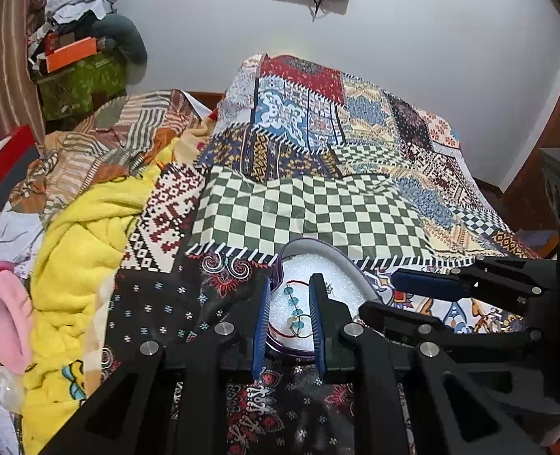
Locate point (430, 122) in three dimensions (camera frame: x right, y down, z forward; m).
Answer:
(0.486, -0.341, 0.650)

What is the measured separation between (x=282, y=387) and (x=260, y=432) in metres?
0.040

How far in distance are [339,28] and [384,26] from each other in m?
0.257

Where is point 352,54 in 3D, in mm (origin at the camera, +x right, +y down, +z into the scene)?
(393, -959, 1090)

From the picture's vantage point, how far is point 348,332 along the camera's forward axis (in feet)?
0.251

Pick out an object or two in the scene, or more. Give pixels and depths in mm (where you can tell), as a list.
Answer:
- tin (323, 244): 214 mm
- yellow blanket (84, 242): 235 mm
- bracelet (293, 302)

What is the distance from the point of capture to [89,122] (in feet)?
2.143

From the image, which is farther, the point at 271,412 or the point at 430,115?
the point at 430,115

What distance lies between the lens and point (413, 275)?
14.8 cm

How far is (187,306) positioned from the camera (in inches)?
7.14

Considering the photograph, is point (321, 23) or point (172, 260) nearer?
point (172, 260)

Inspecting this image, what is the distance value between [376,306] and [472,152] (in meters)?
2.070

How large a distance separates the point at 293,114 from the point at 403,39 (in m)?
1.140

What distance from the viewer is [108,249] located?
9.89 inches

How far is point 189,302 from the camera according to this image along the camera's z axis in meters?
0.183

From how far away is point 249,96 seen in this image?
0.481 metres

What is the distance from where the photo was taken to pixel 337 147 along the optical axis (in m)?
0.496

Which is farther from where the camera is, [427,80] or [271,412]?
[427,80]
